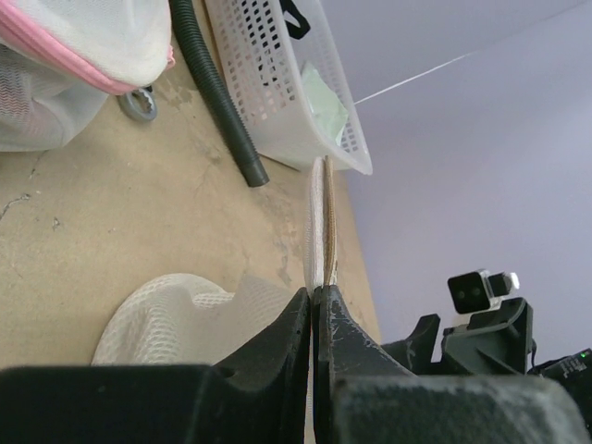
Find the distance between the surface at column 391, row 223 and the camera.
around 82.5 centimetres

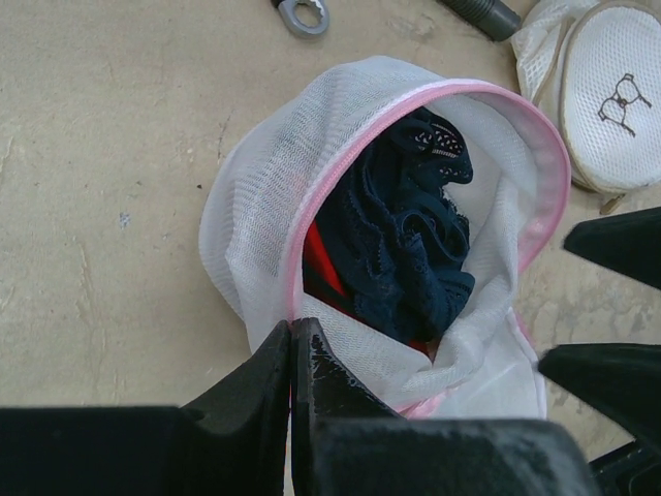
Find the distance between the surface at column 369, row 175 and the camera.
around 19.0 centimetres

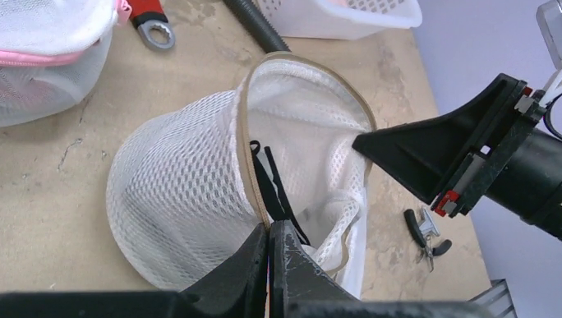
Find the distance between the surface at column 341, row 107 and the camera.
around 27.2 centimetres

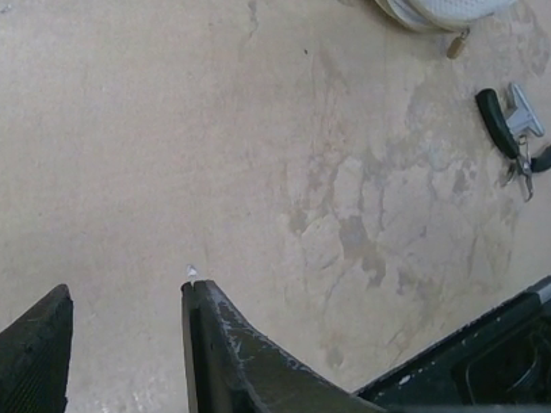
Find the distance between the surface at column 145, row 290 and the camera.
around 27.1 centimetres

